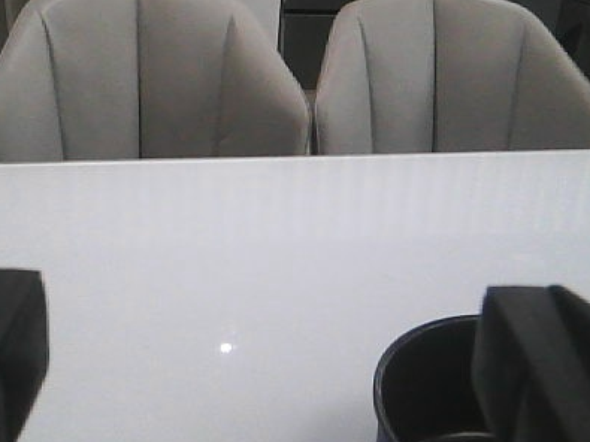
* **estimated depth of the point at <151, 105> (centimeters):** 114
* **estimated depth of the point at <303, 285> (centimeters):** 65
* **estimated depth of the point at <150, 167> (centimeters):** 86
* **estimated depth of the point at <18, 432> (centimeters):** 10
* **estimated depth of the point at <227, 156> (centimeters):** 114
* **estimated depth of the point at <45, 397> (centimeters):** 50
